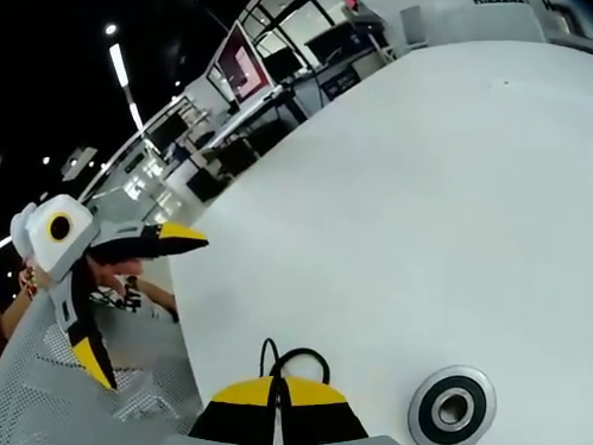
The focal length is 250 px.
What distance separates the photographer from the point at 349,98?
0.602 meters

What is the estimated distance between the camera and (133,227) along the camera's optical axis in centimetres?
21.9

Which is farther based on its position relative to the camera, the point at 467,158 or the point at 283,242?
the point at 283,242

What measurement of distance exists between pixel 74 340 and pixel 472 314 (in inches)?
10.80

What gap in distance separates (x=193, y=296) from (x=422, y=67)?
75.9 cm

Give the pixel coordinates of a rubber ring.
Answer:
(298, 362)

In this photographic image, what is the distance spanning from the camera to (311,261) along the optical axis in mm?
222

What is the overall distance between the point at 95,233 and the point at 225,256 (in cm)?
17.2

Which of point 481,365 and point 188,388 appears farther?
point 188,388

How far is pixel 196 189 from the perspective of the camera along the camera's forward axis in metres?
3.501

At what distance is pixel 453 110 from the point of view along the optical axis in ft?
0.920

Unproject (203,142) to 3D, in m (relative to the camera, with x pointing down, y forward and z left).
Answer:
(-0.286, 0.800, 0.314)

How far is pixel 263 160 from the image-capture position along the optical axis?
0.581 meters

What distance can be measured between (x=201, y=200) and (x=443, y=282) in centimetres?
377.4

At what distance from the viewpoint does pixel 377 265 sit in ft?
0.578

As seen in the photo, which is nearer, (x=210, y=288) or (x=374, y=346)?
(x=374, y=346)

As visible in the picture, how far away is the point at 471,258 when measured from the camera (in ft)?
0.439

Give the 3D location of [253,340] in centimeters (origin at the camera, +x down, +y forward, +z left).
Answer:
(9.6, 18.5, 3.4)
